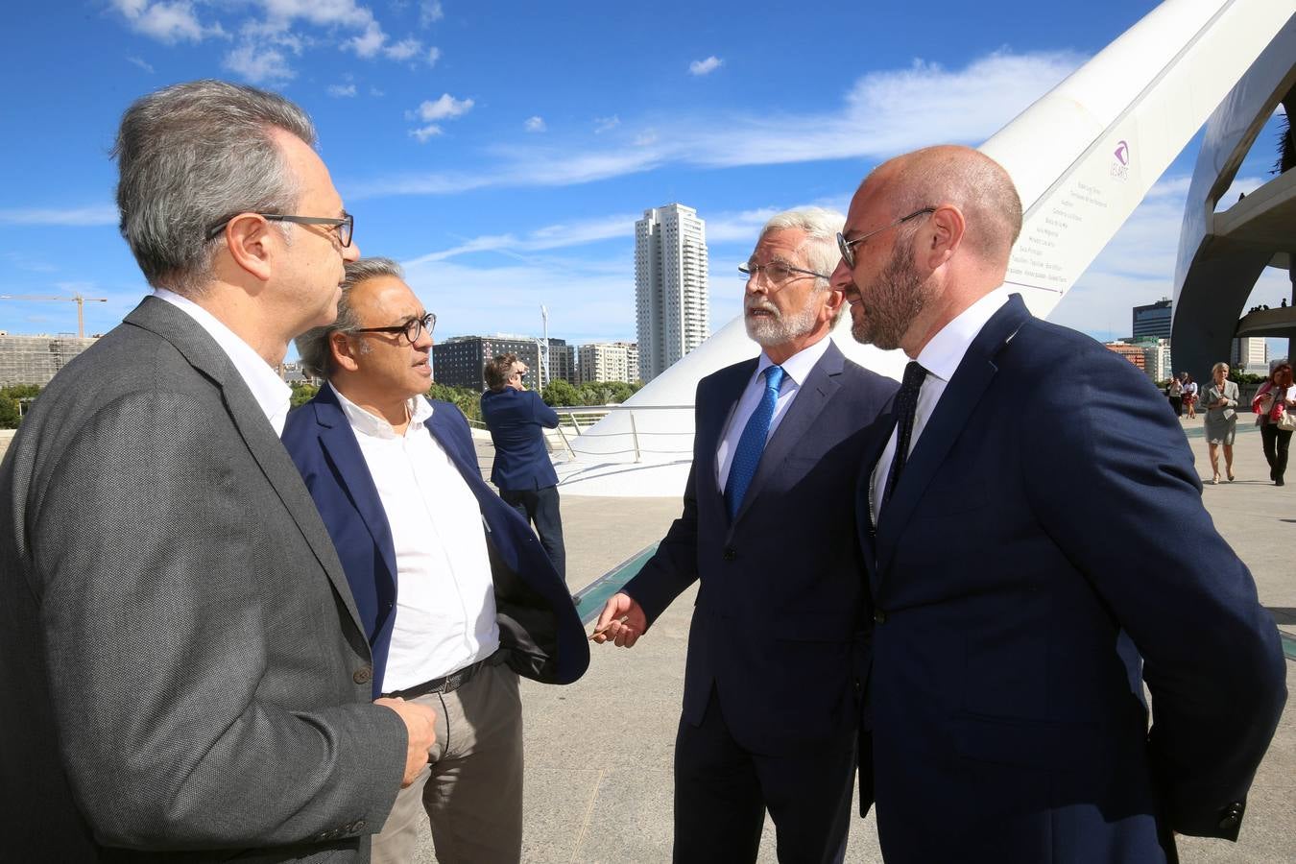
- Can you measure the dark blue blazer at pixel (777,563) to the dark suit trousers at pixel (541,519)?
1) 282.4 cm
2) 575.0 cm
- 1) 282.4 cm
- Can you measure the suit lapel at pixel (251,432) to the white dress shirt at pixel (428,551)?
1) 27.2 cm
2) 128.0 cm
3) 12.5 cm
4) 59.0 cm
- 4) 59.0 cm
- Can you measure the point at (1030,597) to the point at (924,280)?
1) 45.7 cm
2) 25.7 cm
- 1) 45.7 cm
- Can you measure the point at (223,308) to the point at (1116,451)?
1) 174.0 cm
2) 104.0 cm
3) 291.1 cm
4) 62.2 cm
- 2) 104.0 cm
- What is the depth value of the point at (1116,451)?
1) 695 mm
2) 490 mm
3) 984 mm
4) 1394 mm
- 3) 984 mm
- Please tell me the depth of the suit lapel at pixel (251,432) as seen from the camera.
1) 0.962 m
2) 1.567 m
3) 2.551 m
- 1) 0.962 m
